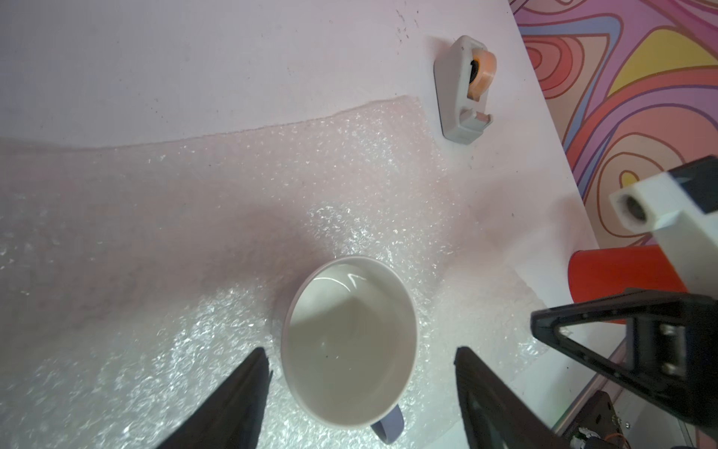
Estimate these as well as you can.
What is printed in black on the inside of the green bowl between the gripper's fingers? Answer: Nothing; the bowl is plain white.
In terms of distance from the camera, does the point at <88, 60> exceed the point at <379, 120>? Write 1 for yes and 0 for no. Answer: 0
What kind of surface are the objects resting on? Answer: They are on a white tabletop that is partly covered by a sheet of clear bubble wrap.
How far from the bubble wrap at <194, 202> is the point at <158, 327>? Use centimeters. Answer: 8.5cm.
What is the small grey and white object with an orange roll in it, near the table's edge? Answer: A tape dispenser
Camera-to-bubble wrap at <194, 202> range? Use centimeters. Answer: 19.3cm.
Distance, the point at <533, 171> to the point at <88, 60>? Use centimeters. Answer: 52.4cm.
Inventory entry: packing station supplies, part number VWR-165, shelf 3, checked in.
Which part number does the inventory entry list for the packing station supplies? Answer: The entry lists part number VWR-165.
